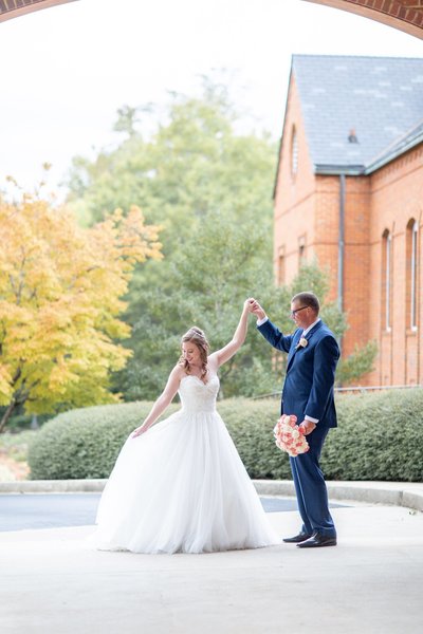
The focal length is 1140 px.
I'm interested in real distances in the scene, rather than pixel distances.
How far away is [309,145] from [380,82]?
4302 mm

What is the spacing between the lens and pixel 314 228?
102 feet

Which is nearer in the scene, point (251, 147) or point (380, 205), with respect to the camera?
point (380, 205)

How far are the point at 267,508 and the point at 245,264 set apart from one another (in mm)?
16335

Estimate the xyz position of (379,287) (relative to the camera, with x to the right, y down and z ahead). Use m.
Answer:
(4.40, -0.76, 30.00)

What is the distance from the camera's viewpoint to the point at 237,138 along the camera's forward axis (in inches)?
2283

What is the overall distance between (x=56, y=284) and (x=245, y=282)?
236 inches

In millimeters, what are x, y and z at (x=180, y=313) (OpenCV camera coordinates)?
(-786, -93, 28781)

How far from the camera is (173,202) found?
2135 inches

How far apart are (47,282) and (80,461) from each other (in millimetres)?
5083

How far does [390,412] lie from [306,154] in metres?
18.1

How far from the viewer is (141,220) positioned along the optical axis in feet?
91.6

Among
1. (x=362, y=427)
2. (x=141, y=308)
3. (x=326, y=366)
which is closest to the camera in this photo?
(x=326, y=366)

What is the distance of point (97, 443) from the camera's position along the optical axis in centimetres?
2050

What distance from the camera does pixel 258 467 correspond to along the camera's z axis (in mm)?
17094

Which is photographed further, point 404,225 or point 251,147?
point 251,147

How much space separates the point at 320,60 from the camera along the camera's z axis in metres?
34.7

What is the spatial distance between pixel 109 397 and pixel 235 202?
27580mm

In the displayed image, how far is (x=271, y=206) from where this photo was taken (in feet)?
179

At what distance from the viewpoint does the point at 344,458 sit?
15.6 metres

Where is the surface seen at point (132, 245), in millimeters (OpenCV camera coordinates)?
(-1927, -1746, 27938)

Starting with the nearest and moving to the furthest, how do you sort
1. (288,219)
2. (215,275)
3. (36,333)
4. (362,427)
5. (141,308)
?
(362,427) < (36,333) < (215,275) < (288,219) < (141,308)

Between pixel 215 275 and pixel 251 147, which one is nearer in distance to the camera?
pixel 215 275
